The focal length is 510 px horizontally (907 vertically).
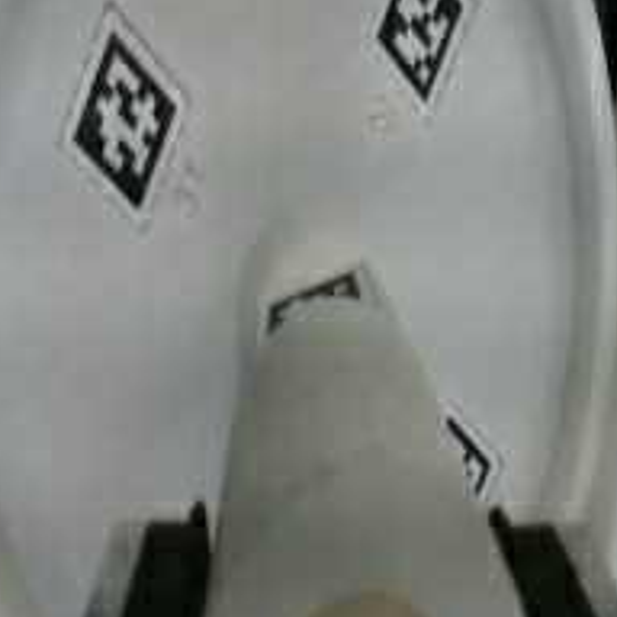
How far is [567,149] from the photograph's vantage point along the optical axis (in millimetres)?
169

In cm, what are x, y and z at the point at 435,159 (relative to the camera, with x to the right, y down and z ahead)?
(4.1, -2.7, 16.2)

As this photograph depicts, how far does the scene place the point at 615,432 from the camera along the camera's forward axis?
16.8 centimetres

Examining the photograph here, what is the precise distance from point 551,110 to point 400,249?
5.7 cm

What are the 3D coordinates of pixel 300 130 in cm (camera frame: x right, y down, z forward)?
(-0.2, -3.0, 15.3)

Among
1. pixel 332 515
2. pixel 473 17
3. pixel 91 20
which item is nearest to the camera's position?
pixel 332 515

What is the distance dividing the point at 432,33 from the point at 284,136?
50 mm

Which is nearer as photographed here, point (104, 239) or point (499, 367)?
point (104, 239)

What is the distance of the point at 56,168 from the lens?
5.53 inches

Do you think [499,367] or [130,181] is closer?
[130,181]

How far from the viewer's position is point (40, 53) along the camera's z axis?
0.136 meters

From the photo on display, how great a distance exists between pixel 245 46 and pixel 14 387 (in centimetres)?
8.6

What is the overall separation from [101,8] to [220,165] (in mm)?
39

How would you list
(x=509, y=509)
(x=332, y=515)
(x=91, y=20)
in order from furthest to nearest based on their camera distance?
(x=509, y=509), (x=91, y=20), (x=332, y=515)

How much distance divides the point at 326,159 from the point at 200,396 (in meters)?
0.057

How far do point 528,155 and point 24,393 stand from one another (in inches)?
6.35

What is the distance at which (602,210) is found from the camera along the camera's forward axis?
0.535 feet

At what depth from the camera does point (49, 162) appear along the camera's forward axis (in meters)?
0.140

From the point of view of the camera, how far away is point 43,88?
0.450 ft

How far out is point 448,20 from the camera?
6.18 inches

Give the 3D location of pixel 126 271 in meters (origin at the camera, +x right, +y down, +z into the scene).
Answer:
(-0.053, -0.006, 0.148)

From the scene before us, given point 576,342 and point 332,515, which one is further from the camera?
point 576,342

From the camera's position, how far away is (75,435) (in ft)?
0.496
